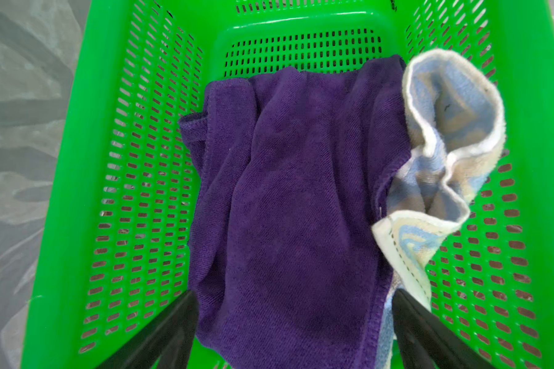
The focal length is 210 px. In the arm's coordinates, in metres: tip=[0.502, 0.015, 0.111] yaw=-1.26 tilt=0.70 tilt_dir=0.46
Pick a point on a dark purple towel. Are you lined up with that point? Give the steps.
Dark purple towel: pixel (296, 141)
Where the gripper would land if lowered straight down: (297, 292)
Gap right in the picture ≈ -0.003 m
Gap up in the picture ≈ 0.098 m
Picture right, in the arm's axes = (cos(yaw), sin(yaw)) = (cos(-1.26), sin(-1.26)) = (0.306, -0.952)
Picture up, in the arm's axes = (-sin(yaw), cos(yaw)) = (0.952, 0.306)
Move = gap right × picture right + gap up × picture up = -0.003 × (0.306, -0.952) + 0.098 × (0.952, 0.306) = (0.092, 0.033) m
Target = tip + move = (0.502, 0.015) + (0.092, 0.033) = (0.594, 0.048) m
Length of the move = √(0.092² + 0.033²) = 0.098 m
Lined up (within 0.02 m)? 0.098 ≥ 0.02, so no
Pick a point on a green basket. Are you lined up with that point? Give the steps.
Green basket: pixel (510, 271)
Where the gripper would land if lowered straight down: (297, 292)
Gap right in the picture ≈ 0.106 m
Gap up in the picture ≈ 0.011 m
Picture right, in the arm's axes = (cos(yaw), sin(yaw)) = (cos(-1.26), sin(-1.26)) = (0.306, -0.952)
Picture up, in the arm's axes = (-sin(yaw), cos(yaw)) = (0.952, 0.306)
Move = gap right × picture right + gap up × picture up = 0.106 × (0.306, -0.952) + 0.011 × (0.952, 0.306) = (0.043, -0.098) m
Target = tip + move = (0.502, 0.015) + (0.043, -0.098) = (0.545, -0.083) m
Length of the move = √(0.043² + (-0.098)²) = 0.107 m
Lined up (within 0.02 m)? 0.107 ≥ 0.02, so no
